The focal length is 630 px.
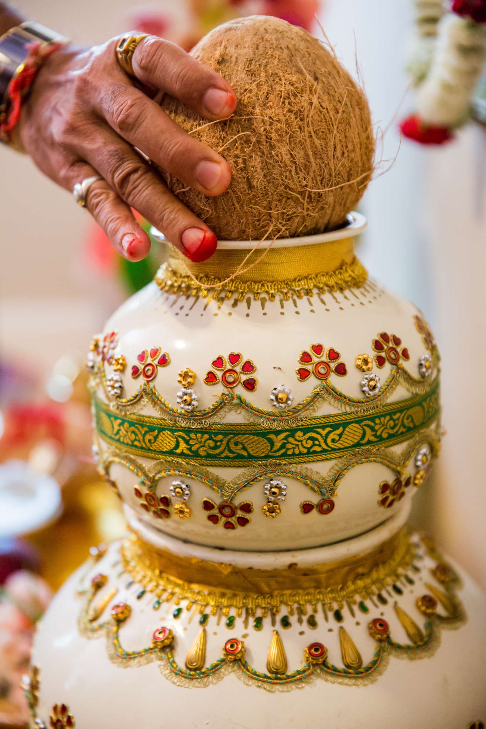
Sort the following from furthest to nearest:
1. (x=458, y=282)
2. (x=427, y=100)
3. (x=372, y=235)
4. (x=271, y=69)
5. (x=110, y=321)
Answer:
1. (x=372, y=235)
2. (x=458, y=282)
3. (x=427, y=100)
4. (x=110, y=321)
5. (x=271, y=69)

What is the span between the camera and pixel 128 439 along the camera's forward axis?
0.52 m

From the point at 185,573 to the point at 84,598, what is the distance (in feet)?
0.41

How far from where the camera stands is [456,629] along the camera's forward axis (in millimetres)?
556

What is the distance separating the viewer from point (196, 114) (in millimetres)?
480

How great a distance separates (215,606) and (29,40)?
1.86 feet

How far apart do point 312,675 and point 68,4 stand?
271 cm

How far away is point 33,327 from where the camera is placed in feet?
7.57

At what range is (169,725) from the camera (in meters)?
0.49

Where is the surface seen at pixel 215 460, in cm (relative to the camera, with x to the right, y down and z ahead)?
(-2, 7, 48)

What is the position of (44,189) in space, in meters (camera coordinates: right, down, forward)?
(-0.84, -0.74, 2.68)

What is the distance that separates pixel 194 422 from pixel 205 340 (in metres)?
0.06

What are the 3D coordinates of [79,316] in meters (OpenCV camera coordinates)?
(-0.64, -0.19, 2.47)

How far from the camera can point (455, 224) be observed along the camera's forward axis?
84 cm

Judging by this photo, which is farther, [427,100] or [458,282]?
[458,282]

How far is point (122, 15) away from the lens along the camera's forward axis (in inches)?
99.0

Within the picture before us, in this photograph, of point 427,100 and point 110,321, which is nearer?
point 110,321

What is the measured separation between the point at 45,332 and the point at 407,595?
1937 mm

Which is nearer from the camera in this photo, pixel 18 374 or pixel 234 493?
pixel 234 493

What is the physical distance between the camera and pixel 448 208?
0.87 meters

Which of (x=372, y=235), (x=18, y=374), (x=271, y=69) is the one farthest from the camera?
(x=18, y=374)

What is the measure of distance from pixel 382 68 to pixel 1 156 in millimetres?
1951

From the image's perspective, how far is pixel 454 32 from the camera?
2.08ft
